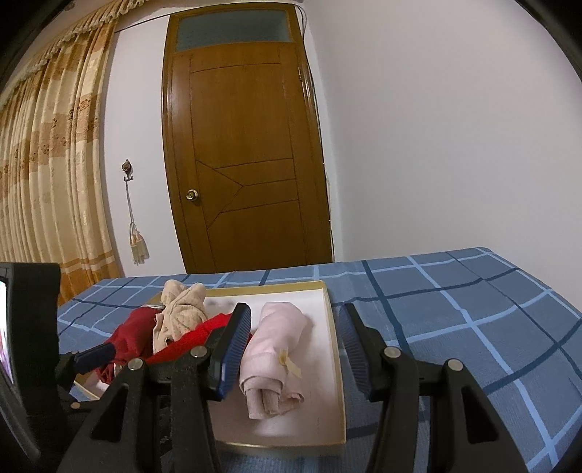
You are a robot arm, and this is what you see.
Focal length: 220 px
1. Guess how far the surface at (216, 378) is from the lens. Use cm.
Approx. 6.5 centimeters.
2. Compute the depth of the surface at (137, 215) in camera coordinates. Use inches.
Approx. 40.9 inches.
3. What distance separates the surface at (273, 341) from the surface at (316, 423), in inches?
Approx. 3.2 inches.
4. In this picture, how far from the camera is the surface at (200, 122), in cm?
Approx. 100.7 centimeters.
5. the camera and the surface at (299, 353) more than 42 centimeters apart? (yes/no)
No.
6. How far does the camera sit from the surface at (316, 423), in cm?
Approx. 14.5 centimeters.
